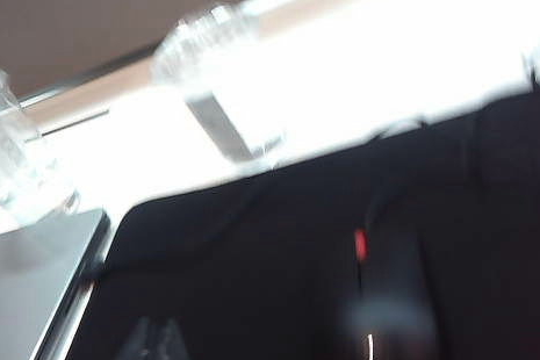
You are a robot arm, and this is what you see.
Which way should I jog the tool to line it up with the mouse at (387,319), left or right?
Right.
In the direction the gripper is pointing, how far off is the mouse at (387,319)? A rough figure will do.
10cm.
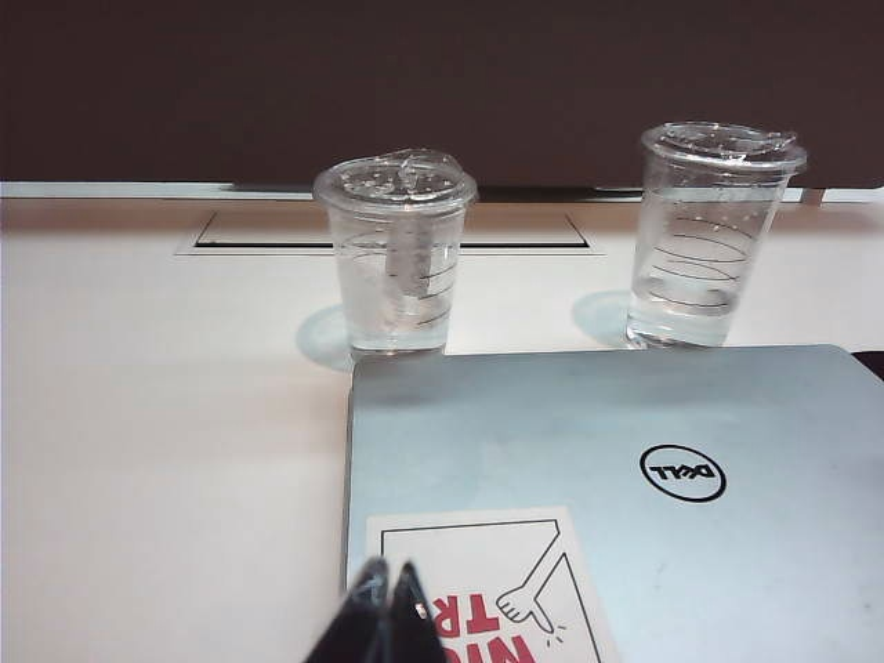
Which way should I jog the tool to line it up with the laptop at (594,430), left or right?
Right.
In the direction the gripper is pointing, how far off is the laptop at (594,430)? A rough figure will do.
21cm.
